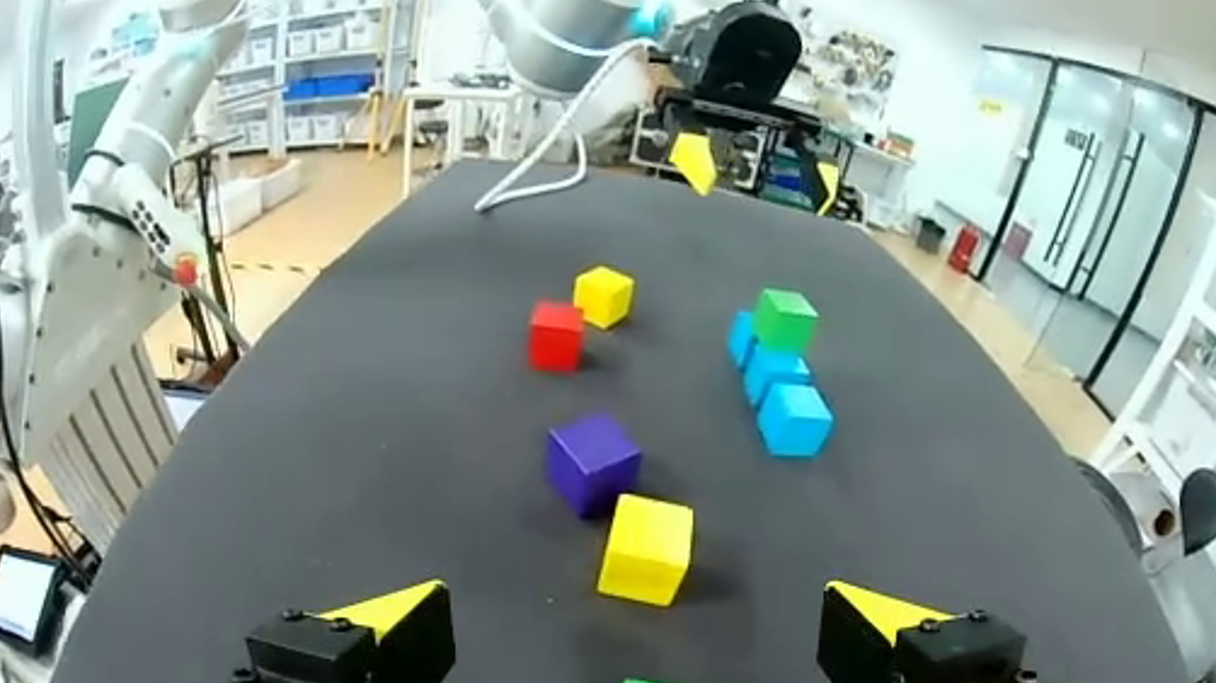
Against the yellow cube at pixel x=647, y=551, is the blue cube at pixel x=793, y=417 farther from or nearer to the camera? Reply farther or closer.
farther

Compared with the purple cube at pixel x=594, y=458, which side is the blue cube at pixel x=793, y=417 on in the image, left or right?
right

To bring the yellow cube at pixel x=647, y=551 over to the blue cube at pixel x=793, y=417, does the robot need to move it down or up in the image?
up

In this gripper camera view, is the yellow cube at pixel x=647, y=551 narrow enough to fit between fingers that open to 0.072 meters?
yes

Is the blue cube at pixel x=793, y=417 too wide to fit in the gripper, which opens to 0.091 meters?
no

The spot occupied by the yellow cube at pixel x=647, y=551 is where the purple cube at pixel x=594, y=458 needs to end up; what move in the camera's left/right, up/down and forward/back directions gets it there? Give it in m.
0.023 meters to the right; 0.031 meters down; 0.032 meters back

